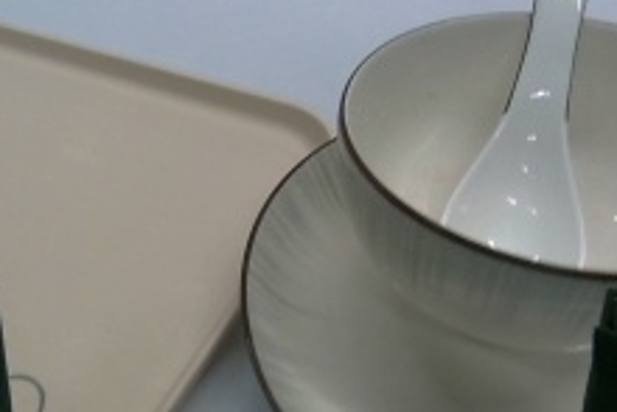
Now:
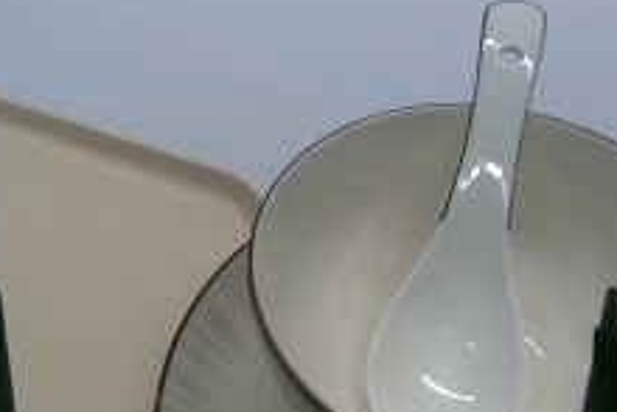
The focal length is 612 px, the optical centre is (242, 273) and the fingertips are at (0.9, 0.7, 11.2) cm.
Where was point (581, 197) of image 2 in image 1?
out of view
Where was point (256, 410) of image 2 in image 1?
[327, 288]
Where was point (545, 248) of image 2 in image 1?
[602, 152]
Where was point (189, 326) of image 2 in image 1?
[265, 222]
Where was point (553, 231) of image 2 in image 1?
[609, 133]
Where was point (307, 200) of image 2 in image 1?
[376, 105]
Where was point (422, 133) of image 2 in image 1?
[483, 40]
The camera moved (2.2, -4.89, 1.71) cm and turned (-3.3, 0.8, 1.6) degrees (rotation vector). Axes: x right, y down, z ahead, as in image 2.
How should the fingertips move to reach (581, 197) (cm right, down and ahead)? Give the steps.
Match in image 1: out of view, so can't triangulate
Depth by eye ≈ 17.2 cm
Right of the camera = (x − centre x) × depth ÷ focal length = (581 − 242) × 17.2 ÷ 612 = 9.5 cm
Down from the camera = (y − centre y) × depth ÷ focal length = (197 − 273) × 17.2 ÷ 612 = -2.1 cm
Offset = (right, down, depth) − fingertips = (9.5, -2.1, 17.2) − (0.9, 0.7, 11.2) = (8.6, -2.8, 6.0) cm
Between the fingers? no
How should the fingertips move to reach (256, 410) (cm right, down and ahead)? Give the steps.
Match in image 1: (327, 288)
Lens distortion: small
Without the rotation = (327, 288) rotated by (3.3, -0.8, -1.6) degrees = (318, 250)
Shift in y = 250 − 410 = -160 px
Pixels from centre = 250 − 273 = -23 px
Depth = (focal length × move down − pixels from centre × move ahead) ÷ shift = (612 × (-4.89) − (-23) × 1.71) ÷ (-160) = (-2992.68 − (-39.33)) ÷ (-160) = -2953.35 ÷ (-160) = 18.5 cm
Right of the camera = (x − centre x) × depth ÷ focal length = (256 − 242) × 18.5 ÷ 612 = 0.4 cm
Down from the camera = (y − centre y) × depth ÷ focal length = (410 − 273) × 18.5 ÷ 612 = 4.1 cm
Offset = (right, down, depth) − fingertips = (0.4, 4.1, 18.5) − (0.9, 0.7, 11.2) = (-0.5, 3.4, 7.3) cm
Between the fingers? no
